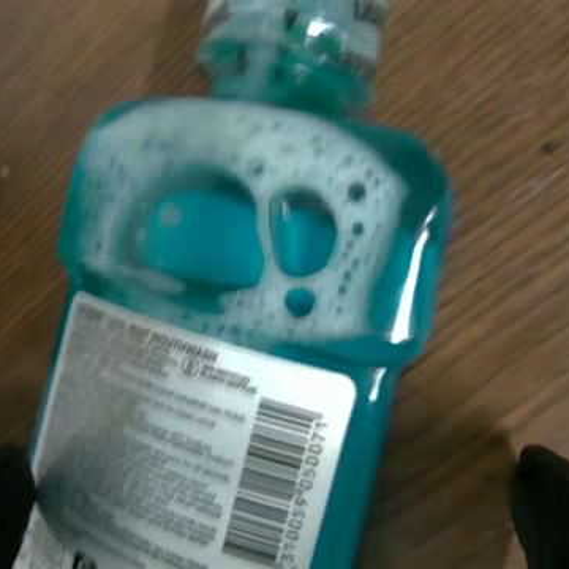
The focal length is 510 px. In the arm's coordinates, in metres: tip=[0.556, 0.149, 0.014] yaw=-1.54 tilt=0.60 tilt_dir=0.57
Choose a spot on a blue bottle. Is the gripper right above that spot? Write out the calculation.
Blue bottle: at (255, 231)
Spot straight below the gripper: (269, 471)
Offset right in the picture ≈ 0.004 m
Offset up in the picture ≈ 0.042 m
Picture right, in the arm's axes = (cos(yaw), sin(yaw)) = (cos(-1.54), sin(-1.54)) = (0.031, -1.000)
Picture up, in the arm's axes = (-sin(yaw), cos(yaw)) = (1.000, 0.031)
Move = offset right × picture right + offset up × picture up = 0.004 × (0.031, -1.000) + 0.042 × (1.000, 0.031) = (0.042, -0.003) m
Target = tip + move = (0.556, 0.149) + (0.042, -0.003) = (0.598, 0.146) m
Length of the move = √(0.042² + (-0.003)²) = 0.042 m
Lined up (within 0.02 m)? 0.042 ≥ 0.02, so no
